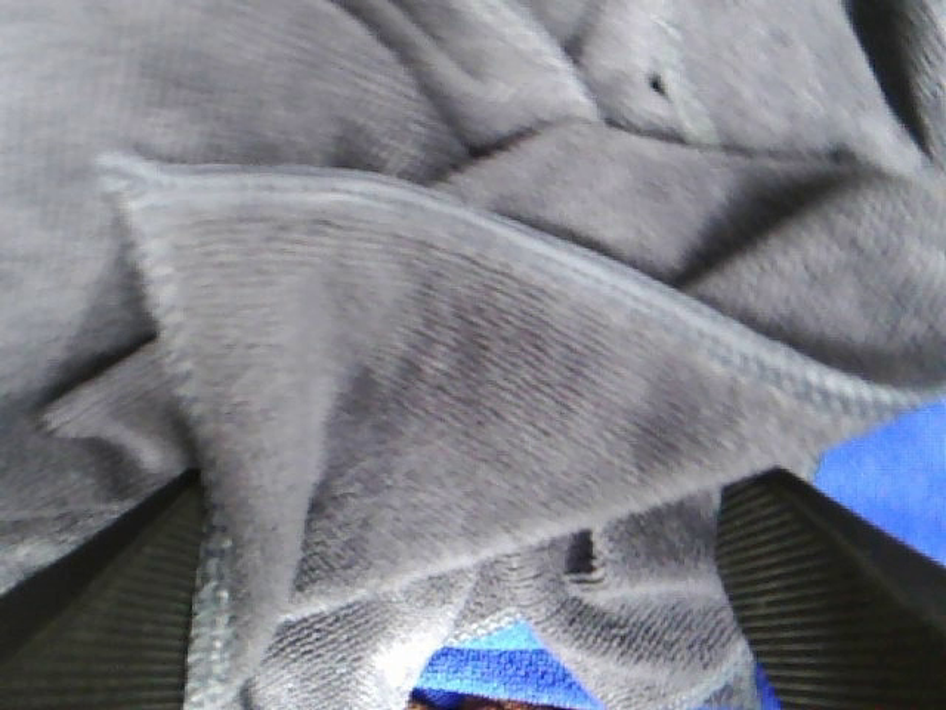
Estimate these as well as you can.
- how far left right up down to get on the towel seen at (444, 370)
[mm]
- Left: 4 millimeters; up: 28 millimeters
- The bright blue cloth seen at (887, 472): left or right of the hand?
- Right
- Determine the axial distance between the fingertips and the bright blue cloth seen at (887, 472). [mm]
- 25 millimeters
